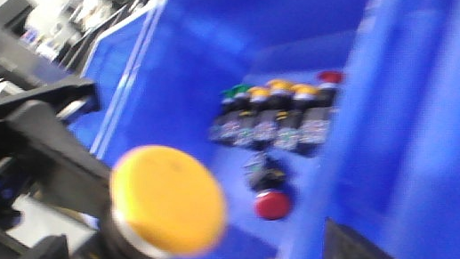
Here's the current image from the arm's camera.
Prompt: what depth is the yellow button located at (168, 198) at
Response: It's 5.3 in away.

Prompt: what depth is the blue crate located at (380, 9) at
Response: It's 7.9 in away.

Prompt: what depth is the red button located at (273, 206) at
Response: It's 17.1 in away.

